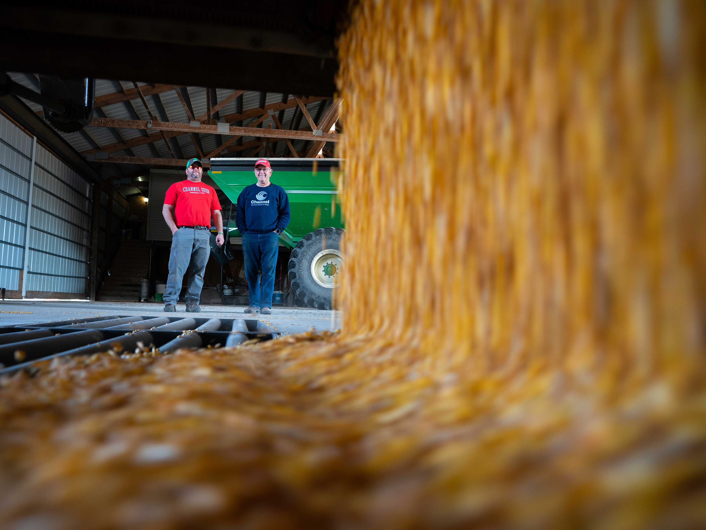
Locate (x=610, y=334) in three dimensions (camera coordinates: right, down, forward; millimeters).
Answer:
(267, 71, 498)

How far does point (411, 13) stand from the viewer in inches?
39.7

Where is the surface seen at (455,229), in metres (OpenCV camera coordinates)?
(0.17, -0.06, 0.81)

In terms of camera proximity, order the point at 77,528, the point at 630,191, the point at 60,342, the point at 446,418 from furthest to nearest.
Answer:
the point at 60,342 > the point at 446,418 > the point at 630,191 > the point at 77,528

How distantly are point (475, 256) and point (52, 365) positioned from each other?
101 centimetres

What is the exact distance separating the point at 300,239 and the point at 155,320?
3.43 m

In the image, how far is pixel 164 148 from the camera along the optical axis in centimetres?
1289

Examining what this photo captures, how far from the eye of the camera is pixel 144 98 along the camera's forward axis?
9.68m

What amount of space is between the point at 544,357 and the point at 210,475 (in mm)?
402

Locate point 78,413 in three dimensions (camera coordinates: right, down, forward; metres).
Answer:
(-0.41, 0.22, 0.73)

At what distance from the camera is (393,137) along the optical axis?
1114 mm

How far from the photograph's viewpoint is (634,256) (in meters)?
0.47

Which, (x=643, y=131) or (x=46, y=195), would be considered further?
(x=46, y=195)

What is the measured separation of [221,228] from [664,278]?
479cm

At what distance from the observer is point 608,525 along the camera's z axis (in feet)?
1.11

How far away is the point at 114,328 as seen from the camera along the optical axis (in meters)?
2.25

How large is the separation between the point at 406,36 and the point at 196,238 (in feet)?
13.2

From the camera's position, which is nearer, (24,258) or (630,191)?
(630,191)

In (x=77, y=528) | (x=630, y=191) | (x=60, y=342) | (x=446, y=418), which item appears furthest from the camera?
(x=60, y=342)

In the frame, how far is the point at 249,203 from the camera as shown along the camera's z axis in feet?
15.2

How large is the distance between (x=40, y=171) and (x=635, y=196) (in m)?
12.2

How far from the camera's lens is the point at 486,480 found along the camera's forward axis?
42 centimetres

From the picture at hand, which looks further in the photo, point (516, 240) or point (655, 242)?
point (516, 240)
